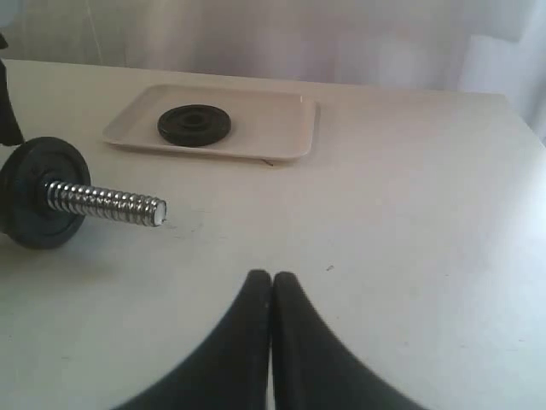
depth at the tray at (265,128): 553 millimetres
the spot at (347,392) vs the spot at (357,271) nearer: The spot at (347,392)
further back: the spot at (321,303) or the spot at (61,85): The spot at (61,85)
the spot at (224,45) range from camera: 716 millimetres
